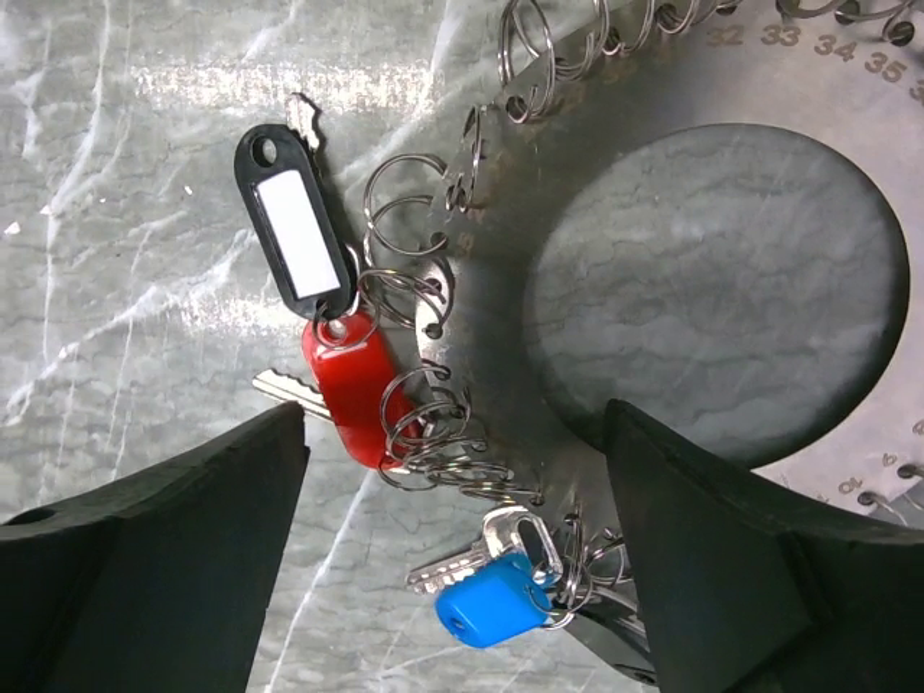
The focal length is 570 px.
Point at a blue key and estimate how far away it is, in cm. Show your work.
Location: (485, 609)
Edge pixels: (476, 573), (509, 639)
Span in pixels = √((509 - 476)² + (639 - 573)²) = 74 px
Actual span ≈ 2.2 cm
Depth = focal length · actual span / span in pixels = 570 · 2.2 / 74 = 16.9 cm
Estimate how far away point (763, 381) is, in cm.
14.1
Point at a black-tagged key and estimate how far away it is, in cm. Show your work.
Location: (312, 267)
Edge pixels: (255, 127), (333, 318)
Span in pixels = √((333 - 255)² + (318 - 127)²) = 206 px
Actual span ≈ 4.9 cm
Depth = focal length · actual span / span in pixels = 570 · 4.9 / 206 = 13.6 cm
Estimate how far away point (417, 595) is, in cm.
18.4
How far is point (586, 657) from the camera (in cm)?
18.5
